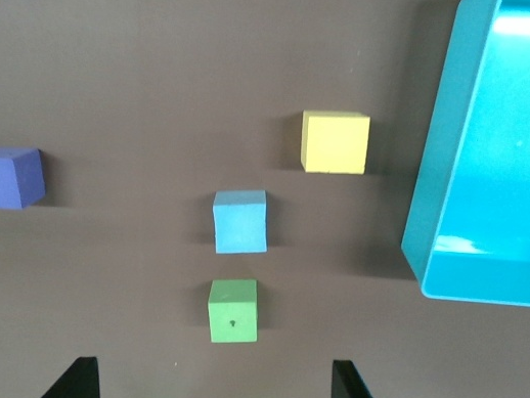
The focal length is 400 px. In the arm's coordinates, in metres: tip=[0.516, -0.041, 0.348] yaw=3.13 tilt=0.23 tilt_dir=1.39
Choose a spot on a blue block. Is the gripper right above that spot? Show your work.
Blue block: at (238, 210)
Going straight down, the gripper lands at: (244, 177)
Offset right in the image: about -0.005 m
Offset up in the image: about -0.024 m
Image right, in the arm's axes = (cos(yaw), sin(yaw)) = (cos(3.13), sin(3.13)) = (-1.000, 0.012)
Image up, in the arm's axes = (-sin(yaw), cos(yaw)) = (-0.012, -1.000)
Move = offset right * image right + offset up * image up = -0.005 * (-1.000, 0.012) + (-0.024) * (-0.012, -1.000) = (0.005, 0.024) m
Goal = tip + move = (0.516, -0.041) + (0.005, 0.024) = (0.521, -0.017) m
Distance to move = sqrt(0.005^2 + 0.024^2) = 0.025 m
Lined up (within 0.02 m)? 0.025 >= 0.02, so no
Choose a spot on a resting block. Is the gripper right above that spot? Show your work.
Resting block: at (2, 177)
Going straight down, the gripper lands at: (244, 177)
Offset right in the image: about -0.271 m
Offset up in the image: about 0.013 m
Image right, in the arm's axes = (cos(yaw), sin(yaw)) = (cos(3.13), sin(3.13)) = (-1.000, 0.012)
Image up, in the arm's axes = (-sin(yaw), cos(yaw)) = (-0.012, -1.000)
Move = offset right * image right + offset up * image up = -0.271 * (-1.000, 0.012) + 0.013 * (-0.012, -1.000) = (0.271, -0.016) m
Goal = tip + move = (0.516, -0.041) + (0.271, -0.016) = (0.787, -0.057) m
Distance to move = sqrt(0.271^2 + (-0.016)^2) = 0.271 m
Lined up (within 0.02 m)? 0.271 >= 0.02, so no
